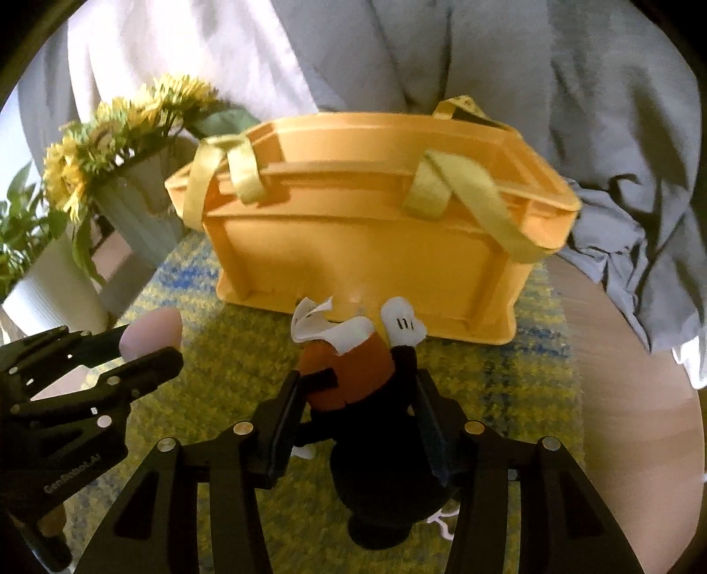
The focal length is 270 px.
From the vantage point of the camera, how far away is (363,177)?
0.13 m

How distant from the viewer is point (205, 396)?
0.631ft

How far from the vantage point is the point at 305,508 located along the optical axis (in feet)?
0.45

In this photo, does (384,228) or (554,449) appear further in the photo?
(384,228)

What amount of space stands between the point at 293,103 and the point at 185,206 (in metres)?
0.27

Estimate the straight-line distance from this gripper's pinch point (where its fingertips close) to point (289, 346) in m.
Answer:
0.11

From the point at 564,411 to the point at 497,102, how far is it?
30.8 centimetres

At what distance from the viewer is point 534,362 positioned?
7.80 inches

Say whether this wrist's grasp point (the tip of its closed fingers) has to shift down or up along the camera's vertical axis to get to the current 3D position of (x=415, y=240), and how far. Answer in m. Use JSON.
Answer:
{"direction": "up", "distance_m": 0.075}

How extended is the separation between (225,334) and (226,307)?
0.03 m

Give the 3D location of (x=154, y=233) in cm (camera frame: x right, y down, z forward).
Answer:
(-27.3, -9.5, 28.1)

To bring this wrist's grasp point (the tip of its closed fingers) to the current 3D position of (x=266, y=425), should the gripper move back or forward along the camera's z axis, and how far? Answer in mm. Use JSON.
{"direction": "back", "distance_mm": 54}

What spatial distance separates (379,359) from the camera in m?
0.10

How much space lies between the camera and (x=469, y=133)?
229 mm

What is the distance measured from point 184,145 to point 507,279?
392mm

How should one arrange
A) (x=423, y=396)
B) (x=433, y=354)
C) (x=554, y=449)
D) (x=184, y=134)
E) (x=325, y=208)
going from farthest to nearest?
(x=184, y=134) > (x=433, y=354) > (x=325, y=208) > (x=423, y=396) > (x=554, y=449)

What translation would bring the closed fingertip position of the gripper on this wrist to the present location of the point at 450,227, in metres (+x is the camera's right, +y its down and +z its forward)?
(0.049, -0.078, 0.010)

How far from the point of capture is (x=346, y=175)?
0.13 metres

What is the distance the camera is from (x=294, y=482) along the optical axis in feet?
0.49

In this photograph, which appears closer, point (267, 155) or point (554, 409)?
point (554, 409)

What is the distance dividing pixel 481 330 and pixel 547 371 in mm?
77

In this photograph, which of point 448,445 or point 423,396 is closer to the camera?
point 448,445

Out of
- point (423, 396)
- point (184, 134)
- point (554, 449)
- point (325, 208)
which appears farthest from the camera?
point (184, 134)

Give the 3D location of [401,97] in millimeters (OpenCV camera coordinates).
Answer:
(50, -238, 244)

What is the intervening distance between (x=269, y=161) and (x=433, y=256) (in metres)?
0.23

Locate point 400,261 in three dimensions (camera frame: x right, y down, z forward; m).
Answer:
(0.029, -0.028, 0.179)

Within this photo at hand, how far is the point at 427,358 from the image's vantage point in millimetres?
210
